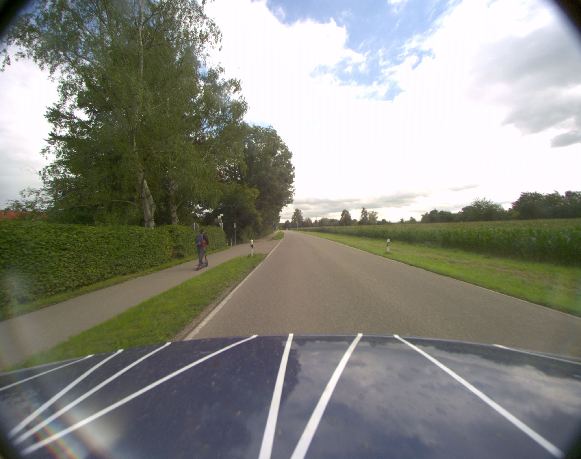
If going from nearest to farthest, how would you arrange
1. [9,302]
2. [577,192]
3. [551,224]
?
[9,302]
[551,224]
[577,192]

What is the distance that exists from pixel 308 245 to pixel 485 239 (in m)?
12.5

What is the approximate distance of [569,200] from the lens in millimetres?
54555

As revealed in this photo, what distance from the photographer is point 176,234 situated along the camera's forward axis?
13.2 metres

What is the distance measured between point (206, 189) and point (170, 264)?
7556 mm

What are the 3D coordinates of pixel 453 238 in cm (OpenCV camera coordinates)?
(1212, 52, 1529)

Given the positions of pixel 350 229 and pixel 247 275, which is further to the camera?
pixel 350 229

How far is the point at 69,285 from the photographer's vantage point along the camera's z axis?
6622mm

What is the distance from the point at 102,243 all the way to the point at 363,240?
24650 millimetres

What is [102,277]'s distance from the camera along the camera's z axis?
307 inches

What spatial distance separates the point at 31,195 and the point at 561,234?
2750 cm

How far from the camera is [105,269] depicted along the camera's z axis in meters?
7.97

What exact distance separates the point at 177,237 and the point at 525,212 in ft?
306

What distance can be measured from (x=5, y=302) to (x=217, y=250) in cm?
1412

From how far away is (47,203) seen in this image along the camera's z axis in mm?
11728

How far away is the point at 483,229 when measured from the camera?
1376 centimetres

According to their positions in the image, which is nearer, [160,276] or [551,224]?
[160,276]

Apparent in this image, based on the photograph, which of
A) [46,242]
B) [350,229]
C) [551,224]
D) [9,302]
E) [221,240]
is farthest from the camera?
[350,229]

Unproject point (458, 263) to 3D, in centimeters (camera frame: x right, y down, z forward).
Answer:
(791, 150, 970)

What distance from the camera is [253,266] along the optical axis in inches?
367

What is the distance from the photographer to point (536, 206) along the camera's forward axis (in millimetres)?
60268

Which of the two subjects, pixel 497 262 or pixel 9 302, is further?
pixel 497 262

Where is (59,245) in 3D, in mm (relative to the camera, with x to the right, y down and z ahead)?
(-7247, 412, 6354)
